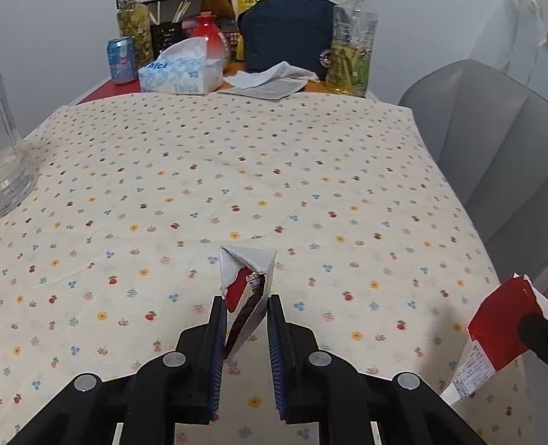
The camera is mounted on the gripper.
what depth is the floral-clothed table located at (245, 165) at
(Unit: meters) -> 0.319 meters
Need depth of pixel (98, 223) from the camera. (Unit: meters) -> 0.239 meters
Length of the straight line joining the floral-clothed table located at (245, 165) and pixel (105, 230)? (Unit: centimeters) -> 16.4 centimeters
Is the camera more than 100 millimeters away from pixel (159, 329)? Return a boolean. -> true
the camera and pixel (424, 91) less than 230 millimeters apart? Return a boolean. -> false
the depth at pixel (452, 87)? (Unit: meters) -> 0.526 meters
